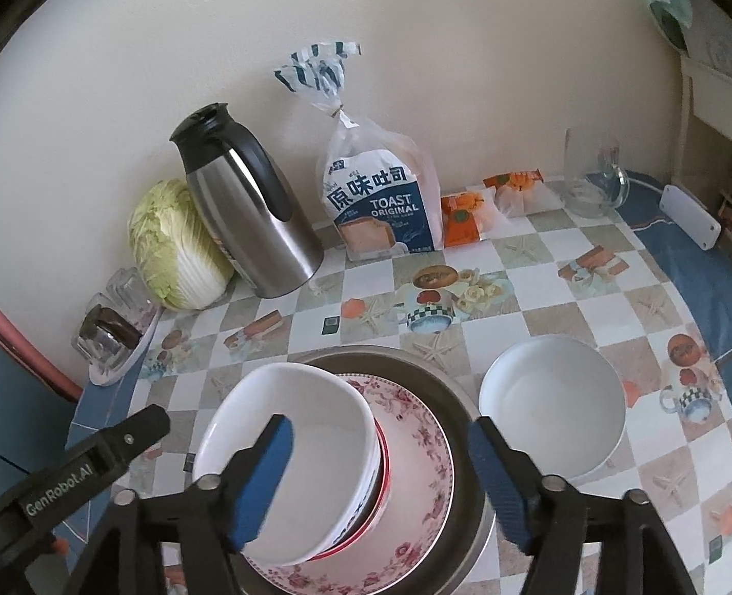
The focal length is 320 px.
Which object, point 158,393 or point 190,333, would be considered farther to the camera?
point 190,333

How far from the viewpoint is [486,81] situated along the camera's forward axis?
0.360m

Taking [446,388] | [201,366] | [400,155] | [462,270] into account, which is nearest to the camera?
[446,388]

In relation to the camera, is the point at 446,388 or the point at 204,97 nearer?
the point at 446,388

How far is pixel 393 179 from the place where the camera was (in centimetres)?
32.8

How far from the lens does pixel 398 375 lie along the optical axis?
0.802 ft

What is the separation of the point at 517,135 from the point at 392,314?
36.0 centimetres

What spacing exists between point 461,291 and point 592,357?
0.171 metres

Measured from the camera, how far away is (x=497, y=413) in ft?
0.691

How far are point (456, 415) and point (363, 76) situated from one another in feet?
1.441

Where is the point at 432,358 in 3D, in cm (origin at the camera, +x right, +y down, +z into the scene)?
(6.5, 6.0, 30.0)

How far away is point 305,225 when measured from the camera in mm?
429

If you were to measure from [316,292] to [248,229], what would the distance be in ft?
0.408

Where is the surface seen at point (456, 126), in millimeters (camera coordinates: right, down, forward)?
(134, -266, 419)

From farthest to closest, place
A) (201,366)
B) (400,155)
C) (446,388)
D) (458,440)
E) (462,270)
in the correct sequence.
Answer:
(201,366)
(462,270)
(400,155)
(446,388)
(458,440)

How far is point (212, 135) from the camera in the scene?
0.285m

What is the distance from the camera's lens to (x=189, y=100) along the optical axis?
0.370 m

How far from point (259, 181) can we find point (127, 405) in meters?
0.429

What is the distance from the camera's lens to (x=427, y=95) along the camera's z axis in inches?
15.22

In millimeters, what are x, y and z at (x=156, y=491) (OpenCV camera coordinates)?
(-274, 235, 279)

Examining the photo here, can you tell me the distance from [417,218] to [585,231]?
9.27 inches

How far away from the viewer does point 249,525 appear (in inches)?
2.45

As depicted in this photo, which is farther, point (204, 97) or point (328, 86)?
point (204, 97)
